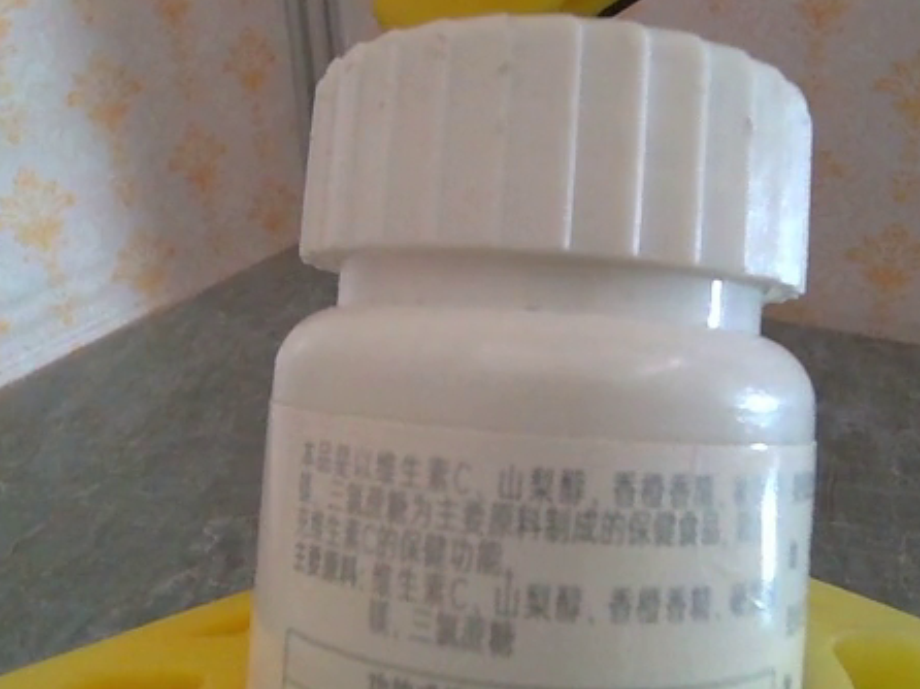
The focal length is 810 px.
Q: Suppose the image is rotated 180 degrees. Which of the ribbed cap located at (x=539, y=135) or the bottle located at (x=535, y=533) would end up nearer the bottom edge?
(1) the ribbed cap
(2) the bottle
A: (1)
Q: Trimming the image upward from its lower edge, which of the bottle located at (x=535, y=533) or the ribbed cap located at (x=539, y=135) is the first to be trimmed off?
(1) the ribbed cap
(2) the bottle
A: (2)
